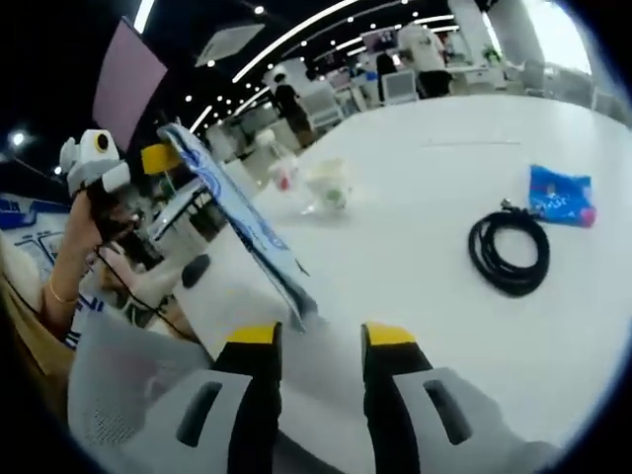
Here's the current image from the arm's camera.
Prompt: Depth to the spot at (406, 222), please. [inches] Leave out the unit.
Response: 10.6

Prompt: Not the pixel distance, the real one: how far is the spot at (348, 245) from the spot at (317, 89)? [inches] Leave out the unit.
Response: 113.0

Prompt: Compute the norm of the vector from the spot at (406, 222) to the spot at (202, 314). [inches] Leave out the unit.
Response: 14.6

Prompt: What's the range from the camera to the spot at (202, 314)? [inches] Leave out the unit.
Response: 12.5

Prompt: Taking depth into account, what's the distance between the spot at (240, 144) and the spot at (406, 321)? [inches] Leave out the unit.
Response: 216.4

